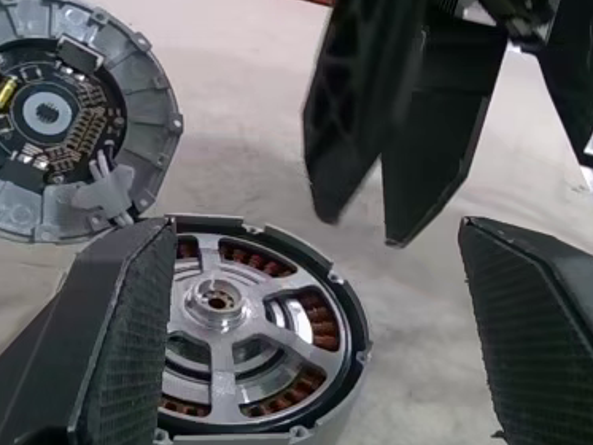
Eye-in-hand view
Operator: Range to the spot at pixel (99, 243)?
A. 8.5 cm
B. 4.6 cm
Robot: A.
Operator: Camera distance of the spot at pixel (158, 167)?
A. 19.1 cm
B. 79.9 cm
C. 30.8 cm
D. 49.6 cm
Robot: A.
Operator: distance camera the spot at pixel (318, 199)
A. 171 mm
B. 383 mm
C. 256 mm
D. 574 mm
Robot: A.
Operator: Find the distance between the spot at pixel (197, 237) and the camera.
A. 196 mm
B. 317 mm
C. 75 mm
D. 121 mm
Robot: A.
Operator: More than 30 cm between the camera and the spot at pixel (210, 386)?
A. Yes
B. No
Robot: B.
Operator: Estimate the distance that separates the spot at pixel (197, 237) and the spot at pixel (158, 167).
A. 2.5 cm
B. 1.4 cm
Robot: A.
